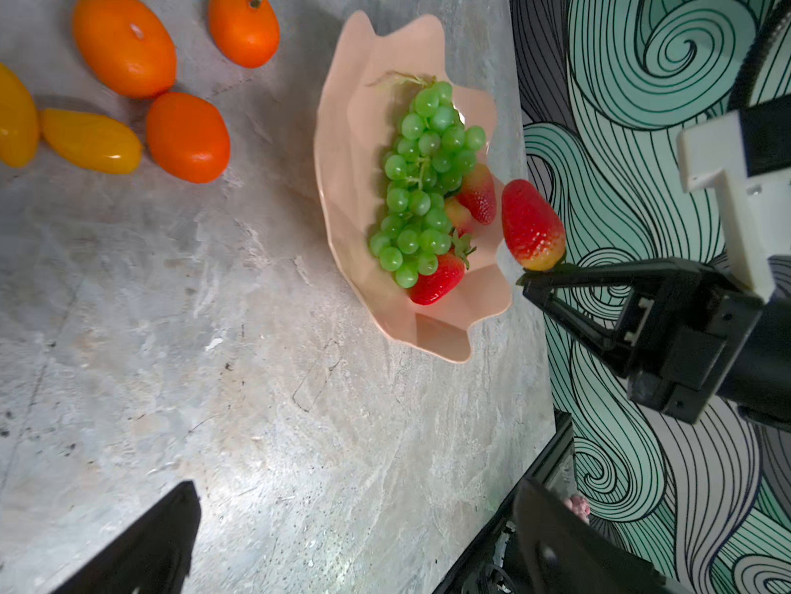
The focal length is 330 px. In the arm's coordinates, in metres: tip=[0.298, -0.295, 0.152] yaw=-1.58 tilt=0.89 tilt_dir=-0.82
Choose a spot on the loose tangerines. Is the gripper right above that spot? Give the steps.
Loose tangerines: at (125, 48)
Going straight down, the gripper lands at: (202, 412)
Offset right in the image ≈ -0.052 m
Offset up in the image ≈ 0.169 m
Image right, in the arm's axes = (cos(yaw), sin(yaw)) = (cos(-1.58), sin(-1.58)) = (-0.009, -1.000)
Image up, in the arm's axes = (-sin(yaw), cos(yaw)) = (1.000, -0.009)
Move = offset right × image right + offset up × image up = -0.052 × (-0.009, -1.000) + 0.169 × (1.000, -0.009) = (0.169, 0.050) m
New position = tip + move = (0.298, -0.295) + (0.169, 0.050) = (0.467, -0.245) m
Length of the move = √(0.169² + 0.050²) = 0.176 m
Lined up (within 0.02 m)? 0.176 ≥ 0.02, so no
